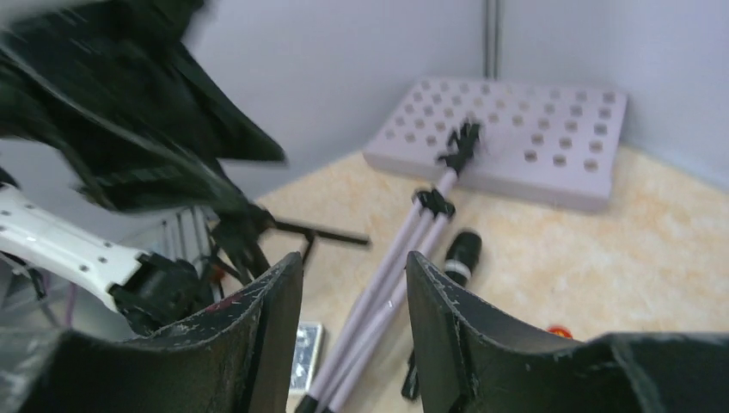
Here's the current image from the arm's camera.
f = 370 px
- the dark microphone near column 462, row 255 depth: 495 mm.
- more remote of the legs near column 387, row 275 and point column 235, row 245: The legs near column 387, row 275.
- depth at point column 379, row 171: 720 mm.
